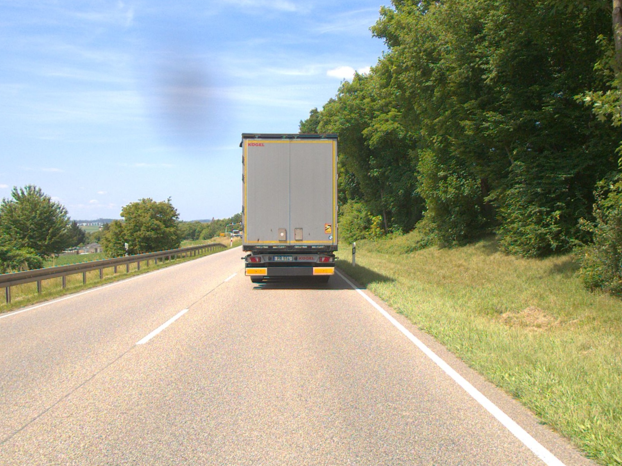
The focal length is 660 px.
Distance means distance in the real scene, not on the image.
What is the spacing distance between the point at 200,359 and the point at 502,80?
18.8 m

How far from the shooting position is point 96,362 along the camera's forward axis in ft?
26.0

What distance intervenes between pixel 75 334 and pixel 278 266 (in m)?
8.03

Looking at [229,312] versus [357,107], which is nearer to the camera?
[229,312]

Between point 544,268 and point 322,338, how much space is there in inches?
500

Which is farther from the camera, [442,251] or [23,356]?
[442,251]

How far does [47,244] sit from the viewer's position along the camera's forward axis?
194ft

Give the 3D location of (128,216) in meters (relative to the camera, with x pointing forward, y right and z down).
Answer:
(44.03, -12.16, -1.04)

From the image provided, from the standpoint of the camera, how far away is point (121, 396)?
6263 millimetres

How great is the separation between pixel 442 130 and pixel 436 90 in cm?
295

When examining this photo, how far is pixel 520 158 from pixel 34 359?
19.4m

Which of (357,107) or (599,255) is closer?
(599,255)

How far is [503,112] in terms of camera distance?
2802 cm

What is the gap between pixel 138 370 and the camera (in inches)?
290

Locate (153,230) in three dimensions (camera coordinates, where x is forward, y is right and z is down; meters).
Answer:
(43.44, -10.37, -0.13)

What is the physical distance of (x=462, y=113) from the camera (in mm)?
26708

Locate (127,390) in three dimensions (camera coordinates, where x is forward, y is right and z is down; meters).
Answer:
(6.47, -1.79, 1.47)

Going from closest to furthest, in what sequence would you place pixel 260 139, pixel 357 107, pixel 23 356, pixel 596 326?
pixel 23 356 → pixel 596 326 → pixel 260 139 → pixel 357 107

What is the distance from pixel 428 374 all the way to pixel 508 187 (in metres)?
20.2

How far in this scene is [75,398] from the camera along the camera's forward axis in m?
6.11

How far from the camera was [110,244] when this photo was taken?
45.9 meters

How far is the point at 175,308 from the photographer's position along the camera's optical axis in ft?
44.2

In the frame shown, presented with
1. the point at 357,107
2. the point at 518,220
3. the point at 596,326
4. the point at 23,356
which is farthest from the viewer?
the point at 357,107
